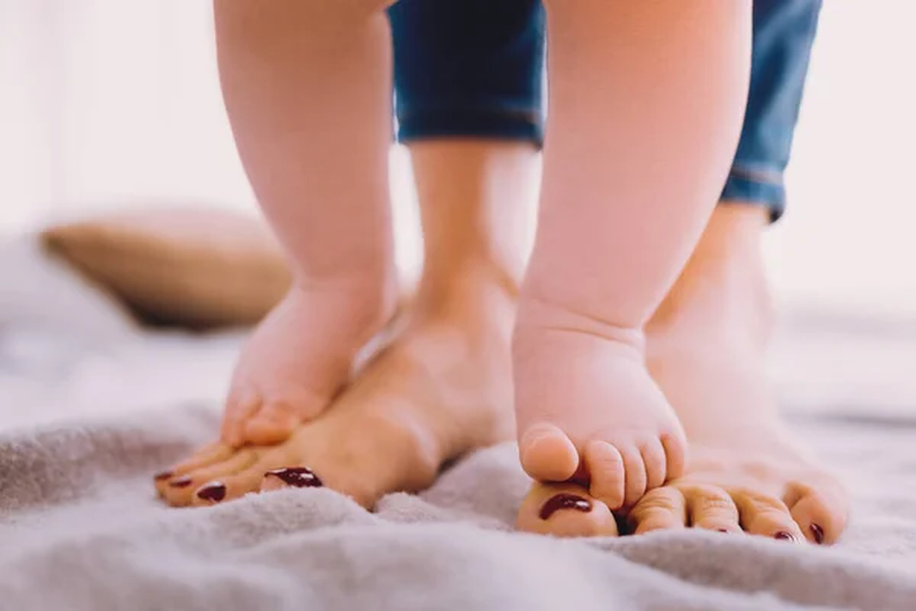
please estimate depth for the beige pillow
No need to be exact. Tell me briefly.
Along the camera's viewing axis, the beige pillow is 1.5 m out.
